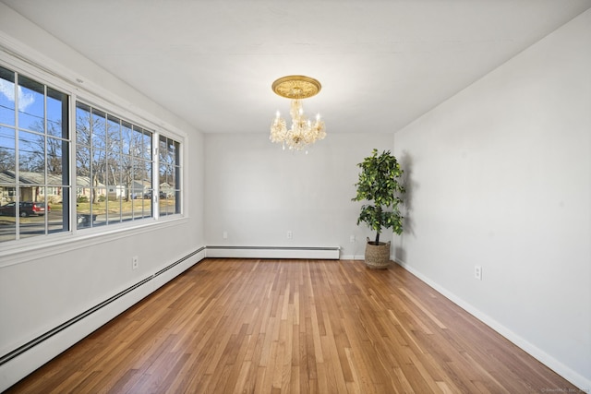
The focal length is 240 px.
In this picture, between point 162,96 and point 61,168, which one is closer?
point 61,168

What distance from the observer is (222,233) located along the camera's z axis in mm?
4695

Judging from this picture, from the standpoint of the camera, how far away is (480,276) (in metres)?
2.39

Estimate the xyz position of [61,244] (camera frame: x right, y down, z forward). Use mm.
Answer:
(-1788, 367, 1857)

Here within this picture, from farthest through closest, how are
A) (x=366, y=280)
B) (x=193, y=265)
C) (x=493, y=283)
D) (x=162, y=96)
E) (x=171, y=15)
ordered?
1. (x=193, y=265)
2. (x=366, y=280)
3. (x=162, y=96)
4. (x=493, y=283)
5. (x=171, y=15)

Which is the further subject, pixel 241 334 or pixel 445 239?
pixel 445 239

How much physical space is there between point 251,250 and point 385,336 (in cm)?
299

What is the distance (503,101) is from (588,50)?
0.62 metres

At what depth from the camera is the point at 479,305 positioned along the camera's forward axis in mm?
2381

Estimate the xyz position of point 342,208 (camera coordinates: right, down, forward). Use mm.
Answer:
(886, 228, 4617)

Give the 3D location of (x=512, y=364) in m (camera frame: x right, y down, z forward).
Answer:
(1.54, 1.20, 1.73)

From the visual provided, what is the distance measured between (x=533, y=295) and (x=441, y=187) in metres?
1.51

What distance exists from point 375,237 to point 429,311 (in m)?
2.11

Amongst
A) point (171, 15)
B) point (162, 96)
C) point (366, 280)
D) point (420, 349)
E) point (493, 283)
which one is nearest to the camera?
point (171, 15)

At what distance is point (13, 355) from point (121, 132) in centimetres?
207

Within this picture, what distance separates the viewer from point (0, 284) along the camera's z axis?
4.86ft

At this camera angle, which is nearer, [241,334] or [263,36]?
[263,36]

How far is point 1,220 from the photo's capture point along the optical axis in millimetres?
1552

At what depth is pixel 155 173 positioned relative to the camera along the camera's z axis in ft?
10.7

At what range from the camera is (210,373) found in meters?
1.63

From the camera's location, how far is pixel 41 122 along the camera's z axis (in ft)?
5.96

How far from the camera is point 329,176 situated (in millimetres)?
4617

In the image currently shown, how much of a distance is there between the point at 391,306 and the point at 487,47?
2508mm
